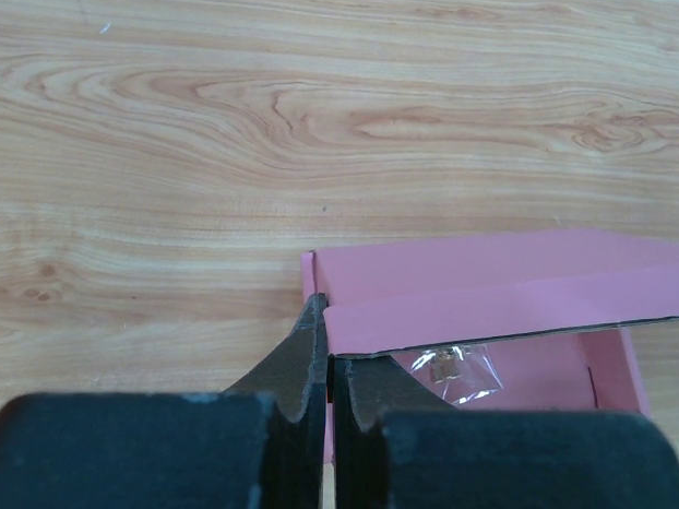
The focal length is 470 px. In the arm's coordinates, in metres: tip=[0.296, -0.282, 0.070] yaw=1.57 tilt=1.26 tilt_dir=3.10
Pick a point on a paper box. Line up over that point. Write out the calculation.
Paper box: pixel (543, 293)
Going straight down, the gripper lands at: (308, 340)
Error right in the picture ≈ 0.042 m
Error up in the picture ≈ -0.008 m, ignoring height (the point only appears above the landing spot because of the viewpoint)
Picture right, in the arm's axes = (cos(yaw), sin(yaw)) = (cos(1.57), sin(1.57)) = (0.001, 1.000)
Picture up, in the arm's axes = (-sin(yaw), cos(yaw)) = (-1.000, 0.001)
Move = error right × picture right + error up × picture up = 0.042 × (0.001, 1.000) + (-0.008) × (-1.000, 0.001) = (0.008, 0.042) m
Goal = tip + move = (0.296, -0.282) + (0.008, 0.042) = (0.304, -0.240) m
Length of the move = √(0.008² + 0.042²) = 0.043 m
Lined up to begin with (within 0.02 m)? 0.043 ≥ 0.02, so no
